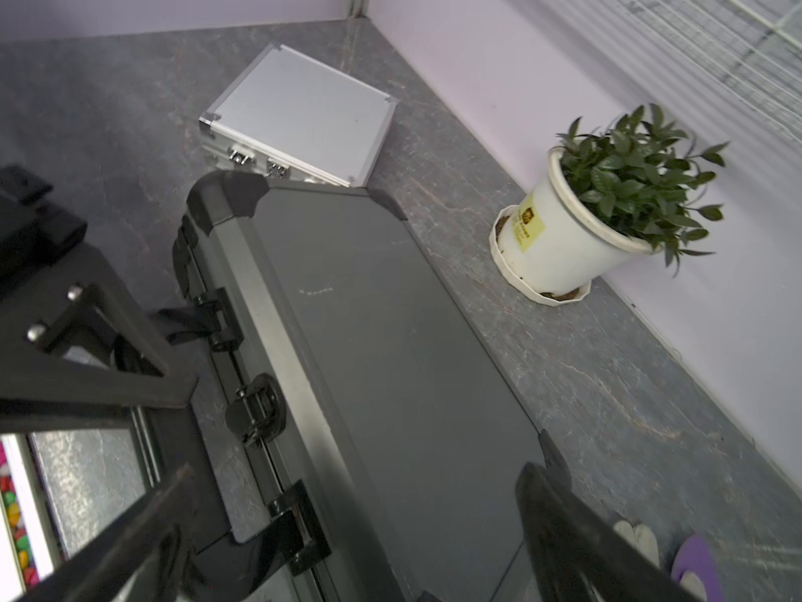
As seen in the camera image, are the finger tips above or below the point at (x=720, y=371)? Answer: below
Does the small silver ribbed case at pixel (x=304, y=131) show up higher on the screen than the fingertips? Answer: yes
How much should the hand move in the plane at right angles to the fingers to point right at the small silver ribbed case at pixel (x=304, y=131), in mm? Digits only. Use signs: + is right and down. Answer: -69, -68
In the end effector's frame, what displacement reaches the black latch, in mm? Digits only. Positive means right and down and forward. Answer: -33, +89, +44
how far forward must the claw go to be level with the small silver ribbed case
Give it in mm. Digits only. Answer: 407
